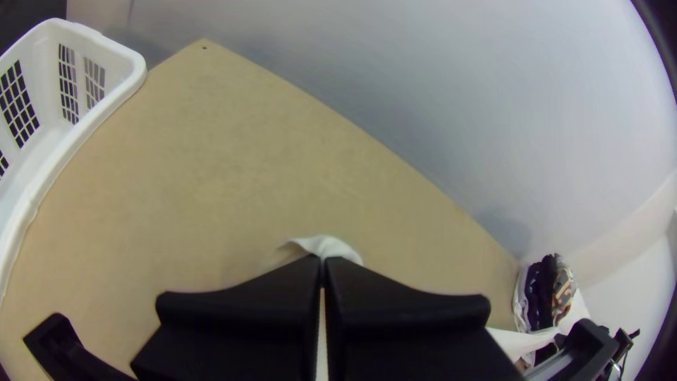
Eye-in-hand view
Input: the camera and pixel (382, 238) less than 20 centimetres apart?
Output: no
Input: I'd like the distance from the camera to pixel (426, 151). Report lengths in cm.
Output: around 54.2 centimetres
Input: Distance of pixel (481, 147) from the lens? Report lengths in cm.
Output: around 48.7 centimetres
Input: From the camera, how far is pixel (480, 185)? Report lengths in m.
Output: around 0.569 metres
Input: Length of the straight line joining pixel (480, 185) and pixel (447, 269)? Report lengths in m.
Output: around 0.347 metres
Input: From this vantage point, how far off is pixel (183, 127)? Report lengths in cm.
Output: around 23.0 centimetres
